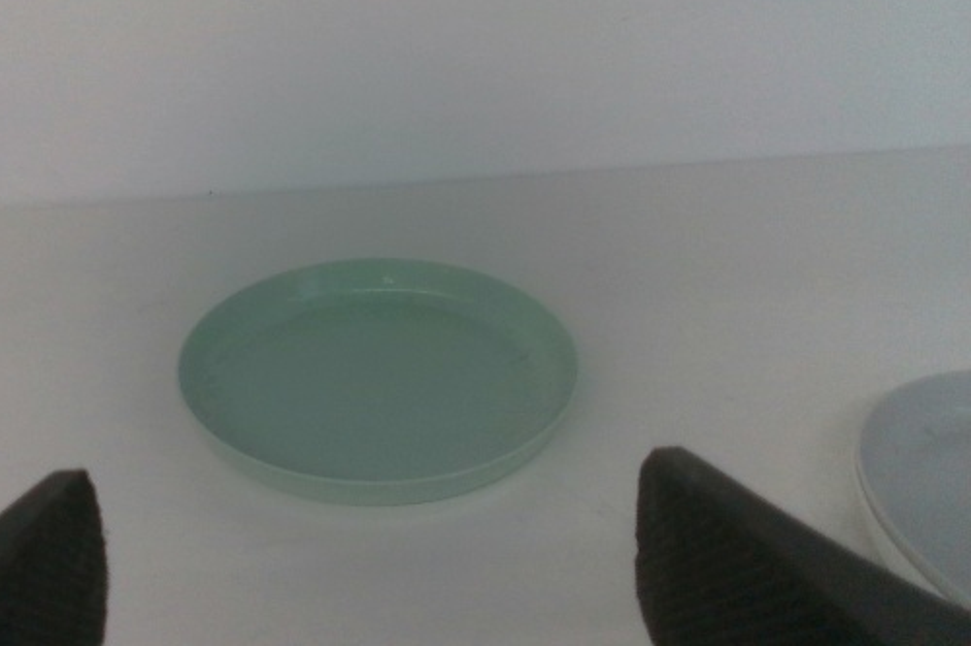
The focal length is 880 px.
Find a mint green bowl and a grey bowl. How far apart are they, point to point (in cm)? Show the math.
Mint green bowl: pixel (379, 379), depth ≈ 42.0 cm
Grey bowl: pixel (923, 482), depth ≈ 34.6 cm
Gap across the image ≈ 21.4 cm
Depth gap = 42.0 - 34.6 = 7.4 cm
Total distance = √(gap across the image² + depth gap²) = √(21.4² + 7.4²) = 22.6 cm
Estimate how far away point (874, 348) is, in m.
0.44
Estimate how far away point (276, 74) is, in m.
0.59
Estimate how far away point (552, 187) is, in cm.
62.8
